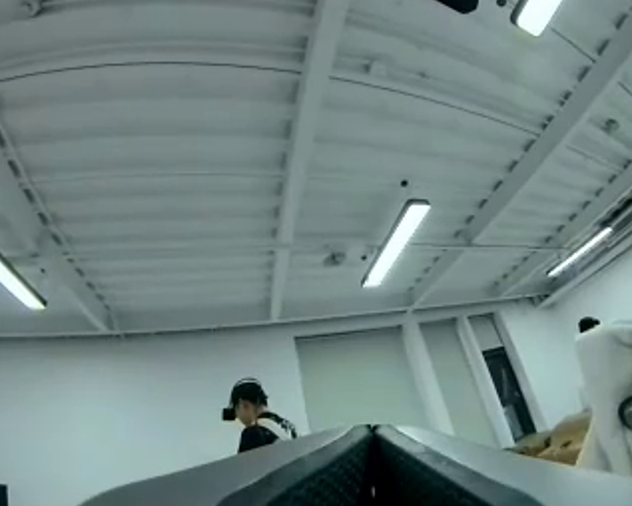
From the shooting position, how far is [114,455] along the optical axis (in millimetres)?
2658

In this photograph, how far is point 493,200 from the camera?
2.754 meters

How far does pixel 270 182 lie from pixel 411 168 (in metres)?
1.143

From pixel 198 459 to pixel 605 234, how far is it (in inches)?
230.34

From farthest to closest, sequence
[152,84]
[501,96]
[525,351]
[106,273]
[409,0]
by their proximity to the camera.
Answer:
[525,351] > [106,273] > [501,96] > [152,84] > [409,0]

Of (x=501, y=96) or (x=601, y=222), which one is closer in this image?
(x=501, y=96)

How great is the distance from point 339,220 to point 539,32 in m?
2.072

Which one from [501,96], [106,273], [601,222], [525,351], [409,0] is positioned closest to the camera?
[409,0]

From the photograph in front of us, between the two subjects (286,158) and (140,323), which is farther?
(140,323)

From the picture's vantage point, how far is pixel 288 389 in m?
3.477

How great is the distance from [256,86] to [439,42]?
113.1cm

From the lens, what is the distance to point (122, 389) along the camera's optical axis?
310.2 centimetres

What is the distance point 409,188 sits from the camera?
2564 millimetres

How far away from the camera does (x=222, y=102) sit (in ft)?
5.729

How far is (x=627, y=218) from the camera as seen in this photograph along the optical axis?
3.059 m

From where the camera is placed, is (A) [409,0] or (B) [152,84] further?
(B) [152,84]

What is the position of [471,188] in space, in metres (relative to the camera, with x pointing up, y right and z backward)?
(0.658, 1.482, -2.654)

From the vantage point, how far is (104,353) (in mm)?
3292

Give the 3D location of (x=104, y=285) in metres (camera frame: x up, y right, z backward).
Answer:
(-0.310, -2.275, -2.987)

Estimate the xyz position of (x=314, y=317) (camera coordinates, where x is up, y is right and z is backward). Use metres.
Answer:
(-0.852, -0.038, -3.926)

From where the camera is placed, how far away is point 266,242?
2.867m

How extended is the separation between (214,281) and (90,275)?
1288 mm

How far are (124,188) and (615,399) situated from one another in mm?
2622
